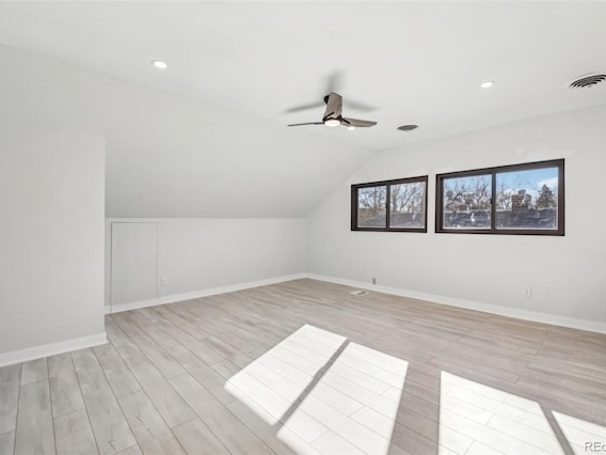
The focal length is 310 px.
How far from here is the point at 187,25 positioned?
2108 mm

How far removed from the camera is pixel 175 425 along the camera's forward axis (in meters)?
1.91

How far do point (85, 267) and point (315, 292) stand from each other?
11.1 feet

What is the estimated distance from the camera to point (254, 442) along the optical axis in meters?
1.76

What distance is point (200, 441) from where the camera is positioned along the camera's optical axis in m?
1.77

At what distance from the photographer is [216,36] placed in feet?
7.33

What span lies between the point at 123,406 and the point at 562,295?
4.54 meters

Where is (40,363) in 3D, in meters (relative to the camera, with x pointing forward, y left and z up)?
(2.79, 2.33, -1.21)

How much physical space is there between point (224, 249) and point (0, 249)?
303 centimetres

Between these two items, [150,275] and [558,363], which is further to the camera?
[150,275]

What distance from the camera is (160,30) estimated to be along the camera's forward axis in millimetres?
2167

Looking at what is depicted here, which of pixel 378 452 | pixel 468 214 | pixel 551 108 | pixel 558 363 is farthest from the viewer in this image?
pixel 468 214

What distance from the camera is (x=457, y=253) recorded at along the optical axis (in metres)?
4.46

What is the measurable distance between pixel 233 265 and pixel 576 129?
526 cm

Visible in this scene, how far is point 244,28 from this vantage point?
7.00ft

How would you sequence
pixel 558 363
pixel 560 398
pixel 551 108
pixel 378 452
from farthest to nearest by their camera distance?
pixel 551 108 > pixel 558 363 > pixel 560 398 > pixel 378 452

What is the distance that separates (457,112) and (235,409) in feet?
12.4

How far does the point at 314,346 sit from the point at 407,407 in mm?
1194

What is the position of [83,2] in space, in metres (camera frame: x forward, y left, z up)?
(1.90, 1.33, 1.36)

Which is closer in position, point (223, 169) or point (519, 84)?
point (519, 84)

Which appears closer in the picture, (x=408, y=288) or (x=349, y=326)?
(x=349, y=326)

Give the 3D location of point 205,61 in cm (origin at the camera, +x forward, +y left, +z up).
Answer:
(257, 81, 138)

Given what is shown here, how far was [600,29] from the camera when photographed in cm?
204
